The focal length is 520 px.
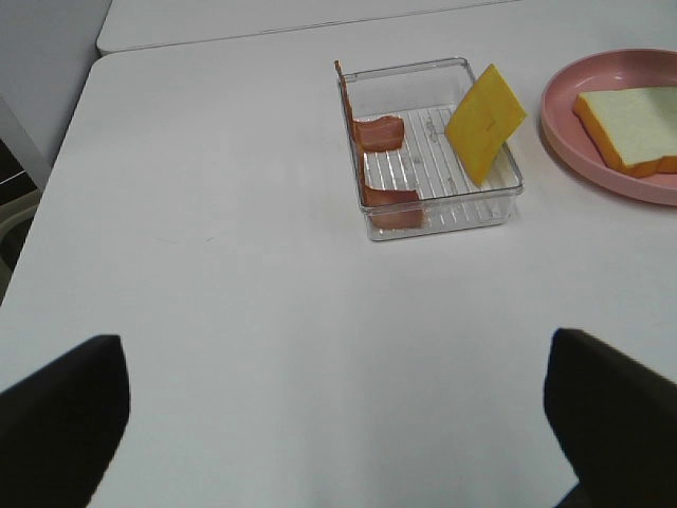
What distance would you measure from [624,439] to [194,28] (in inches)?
29.34

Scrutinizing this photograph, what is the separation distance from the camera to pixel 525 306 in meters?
0.402

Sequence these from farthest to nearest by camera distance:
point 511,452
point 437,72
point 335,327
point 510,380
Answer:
point 437,72, point 335,327, point 510,380, point 511,452

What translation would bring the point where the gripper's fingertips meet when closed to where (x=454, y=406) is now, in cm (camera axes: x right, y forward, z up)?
(8.0, 23.6, -8.8)

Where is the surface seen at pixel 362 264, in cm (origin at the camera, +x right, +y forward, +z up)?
(2.2, 44.2, -2.8)

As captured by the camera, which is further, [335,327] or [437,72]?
[437,72]

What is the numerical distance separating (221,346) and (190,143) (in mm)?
253

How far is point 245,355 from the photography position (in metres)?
0.396

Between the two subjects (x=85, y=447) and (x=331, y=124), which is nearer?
(x=85, y=447)

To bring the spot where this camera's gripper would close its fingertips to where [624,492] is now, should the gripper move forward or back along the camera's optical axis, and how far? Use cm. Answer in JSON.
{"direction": "back", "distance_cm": 2.7}

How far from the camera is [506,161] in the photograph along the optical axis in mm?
450

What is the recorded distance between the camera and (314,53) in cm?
65.5

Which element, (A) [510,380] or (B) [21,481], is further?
(A) [510,380]

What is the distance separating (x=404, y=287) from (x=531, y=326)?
0.324ft

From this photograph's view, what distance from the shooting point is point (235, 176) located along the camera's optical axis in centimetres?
52.5

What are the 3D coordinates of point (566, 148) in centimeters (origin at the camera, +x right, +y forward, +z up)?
(20.8, 47.7, 7.4)

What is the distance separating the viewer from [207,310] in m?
0.425

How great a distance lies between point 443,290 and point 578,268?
0.109 m

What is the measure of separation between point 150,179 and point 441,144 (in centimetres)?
29.7

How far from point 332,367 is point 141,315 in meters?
0.165

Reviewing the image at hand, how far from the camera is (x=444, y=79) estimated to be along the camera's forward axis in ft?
1.789

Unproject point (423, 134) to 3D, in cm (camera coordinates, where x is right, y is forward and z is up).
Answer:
(9.0, 53.8, 9.9)

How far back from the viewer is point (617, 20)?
0.642 meters

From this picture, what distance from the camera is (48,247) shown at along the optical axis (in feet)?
1.591

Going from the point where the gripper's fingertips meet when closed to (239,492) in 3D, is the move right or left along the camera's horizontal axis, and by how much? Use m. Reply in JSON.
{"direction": "left", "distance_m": 0.061}

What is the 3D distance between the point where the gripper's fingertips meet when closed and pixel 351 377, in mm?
267

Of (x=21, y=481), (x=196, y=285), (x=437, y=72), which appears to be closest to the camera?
(x=21, y=481)
